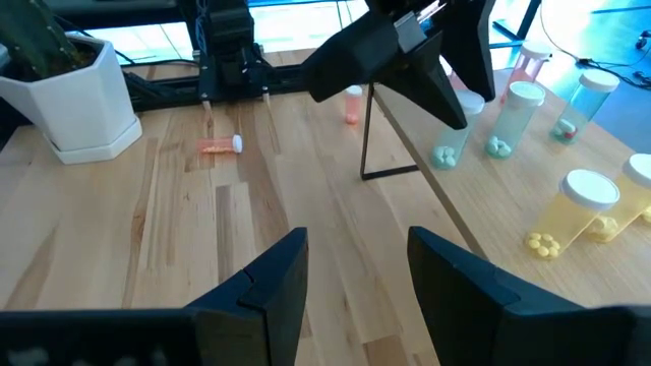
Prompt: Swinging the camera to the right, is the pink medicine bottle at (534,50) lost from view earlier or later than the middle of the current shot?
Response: later

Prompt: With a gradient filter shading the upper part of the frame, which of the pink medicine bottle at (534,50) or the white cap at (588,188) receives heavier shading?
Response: the pink medicine bottle

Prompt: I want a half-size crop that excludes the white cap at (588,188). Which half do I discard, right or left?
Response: right

